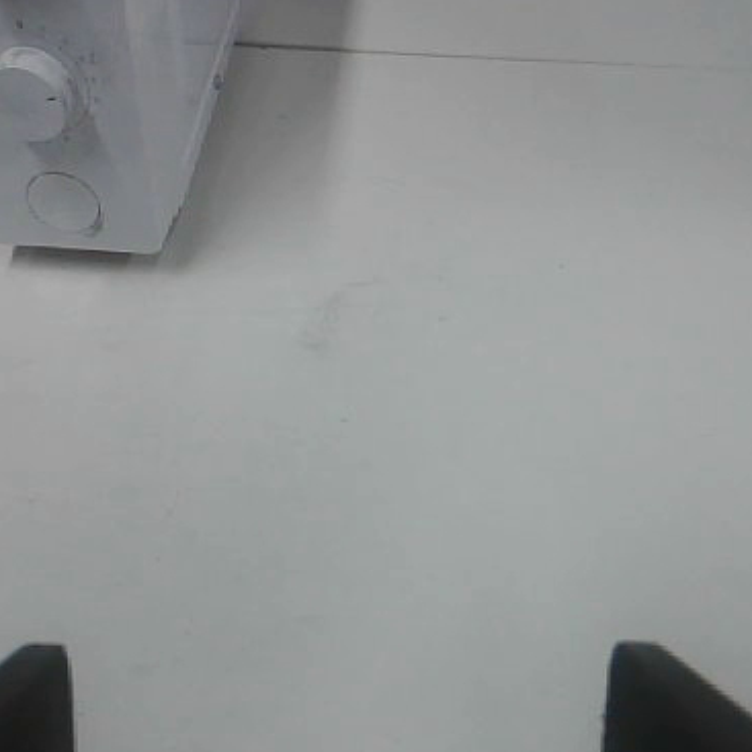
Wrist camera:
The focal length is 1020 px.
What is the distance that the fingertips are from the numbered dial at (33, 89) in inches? Approx. 15 in.
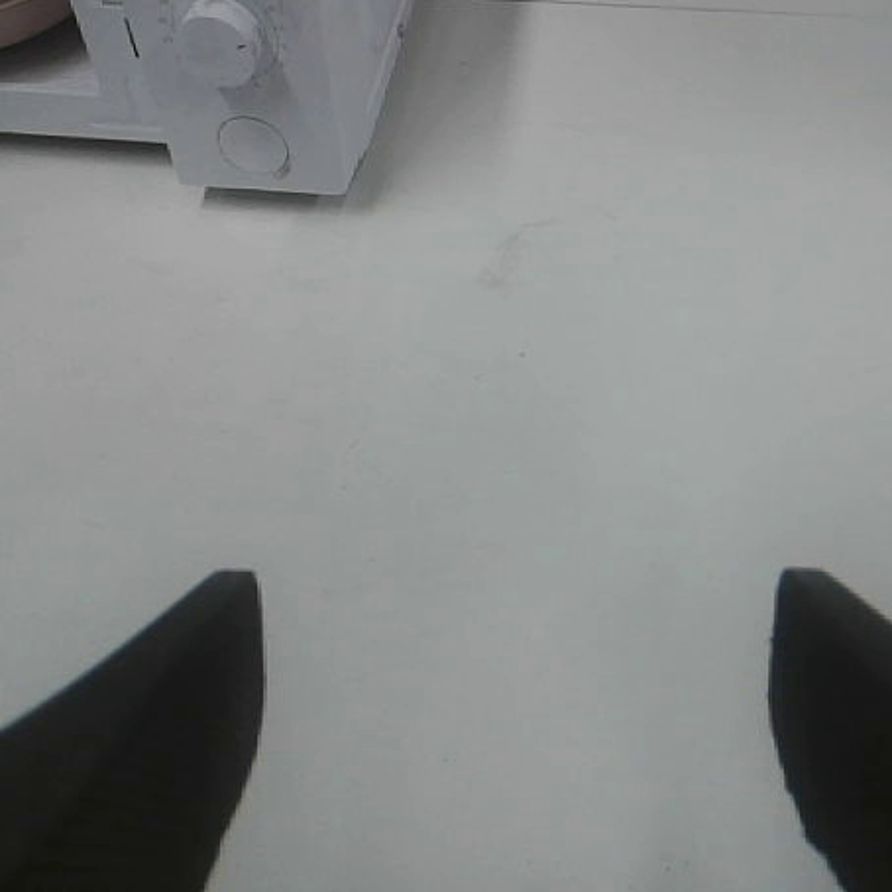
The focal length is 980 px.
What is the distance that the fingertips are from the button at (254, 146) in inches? Approx. 17 in.
